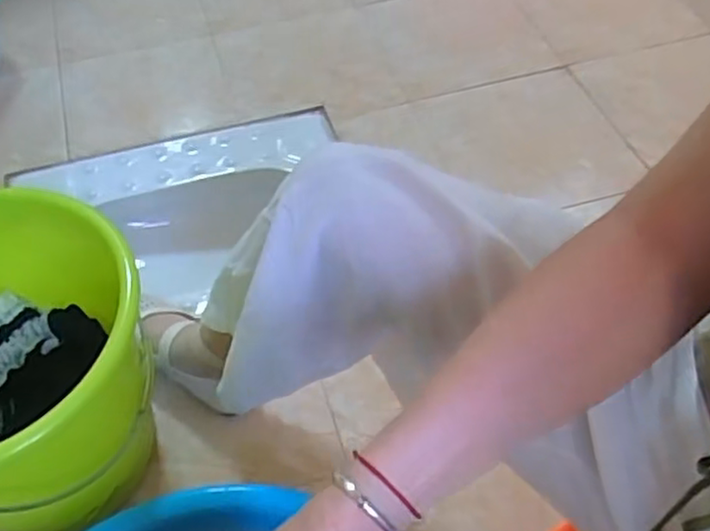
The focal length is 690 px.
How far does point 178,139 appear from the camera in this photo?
1161mm

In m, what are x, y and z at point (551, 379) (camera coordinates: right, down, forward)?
(0.104, 0.060, 0.384)

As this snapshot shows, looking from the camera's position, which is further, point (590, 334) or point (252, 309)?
point (252, 309)

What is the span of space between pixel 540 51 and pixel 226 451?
92.4 cm

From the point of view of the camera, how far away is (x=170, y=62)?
1245 millimetres

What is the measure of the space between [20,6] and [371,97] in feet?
2.21

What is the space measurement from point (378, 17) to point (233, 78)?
367 millimetres

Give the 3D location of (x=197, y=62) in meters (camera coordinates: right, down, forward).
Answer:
(-0.294, -0.378, 1.239)

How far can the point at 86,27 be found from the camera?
1.27 metres

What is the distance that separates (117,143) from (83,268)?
0.46 m

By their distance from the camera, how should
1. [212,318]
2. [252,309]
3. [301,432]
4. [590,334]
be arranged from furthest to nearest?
[301,432] → [212,318] → [252,309] → [590,334]

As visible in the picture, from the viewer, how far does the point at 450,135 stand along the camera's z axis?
1.20 meters

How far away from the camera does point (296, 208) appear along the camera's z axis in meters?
0.51

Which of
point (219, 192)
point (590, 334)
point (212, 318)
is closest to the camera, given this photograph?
point (590, 334)

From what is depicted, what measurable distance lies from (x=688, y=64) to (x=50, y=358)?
1.21m

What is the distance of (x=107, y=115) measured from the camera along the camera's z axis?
3.806 ft

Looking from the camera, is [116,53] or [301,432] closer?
[301,432]

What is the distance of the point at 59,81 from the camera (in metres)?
1.15

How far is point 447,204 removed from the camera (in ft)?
1.61

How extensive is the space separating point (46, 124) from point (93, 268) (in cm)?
48.6

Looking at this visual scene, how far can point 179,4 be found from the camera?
1351mm

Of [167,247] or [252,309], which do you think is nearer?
[252,309]

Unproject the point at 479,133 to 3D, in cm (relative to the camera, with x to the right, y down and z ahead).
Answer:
(21.0, -23.0, 121.1)
